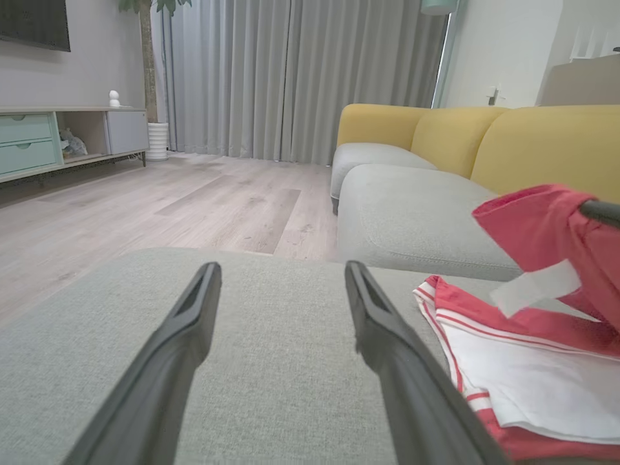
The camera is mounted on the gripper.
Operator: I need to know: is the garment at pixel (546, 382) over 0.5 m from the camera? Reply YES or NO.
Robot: NO
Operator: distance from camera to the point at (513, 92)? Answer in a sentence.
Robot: The estimated depth of the point at (513, 92) from the camera is 1.91 m.
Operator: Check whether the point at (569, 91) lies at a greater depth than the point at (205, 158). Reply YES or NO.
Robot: NO
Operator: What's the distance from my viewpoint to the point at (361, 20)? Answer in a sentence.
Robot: In this image, the depth of the point at (361, 20) is roughly 3.23 m.
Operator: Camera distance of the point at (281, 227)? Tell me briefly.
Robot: The depth of the point at (281, 227) is 1.65 m.
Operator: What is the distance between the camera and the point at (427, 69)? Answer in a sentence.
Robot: The distance from the camera to the point at (427, 69) is 3.35 m.
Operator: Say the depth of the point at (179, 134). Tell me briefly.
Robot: The depth of the point at (179, 134) is 3.67 m.
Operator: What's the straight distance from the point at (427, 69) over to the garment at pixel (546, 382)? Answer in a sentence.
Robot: Taking depth into account, the point at (427, 69) and the garment at pixel (546, 382) are 3.71 m apart.
